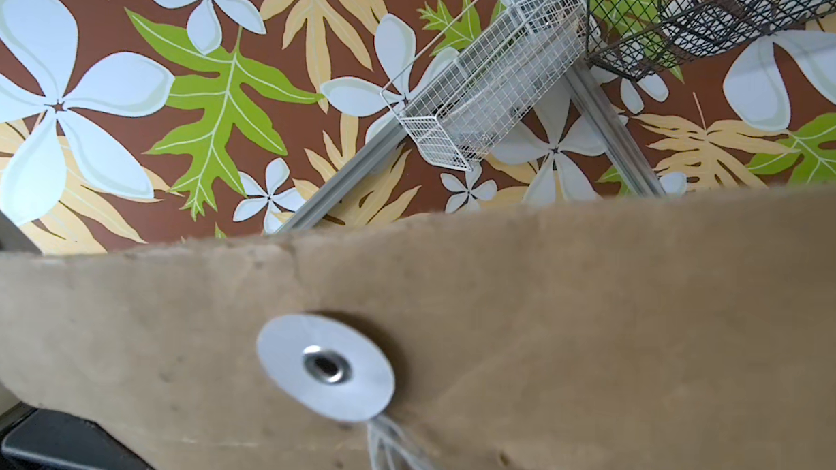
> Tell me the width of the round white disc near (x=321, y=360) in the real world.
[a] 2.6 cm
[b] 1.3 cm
a
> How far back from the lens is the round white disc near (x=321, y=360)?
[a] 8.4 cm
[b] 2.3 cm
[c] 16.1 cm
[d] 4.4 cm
a
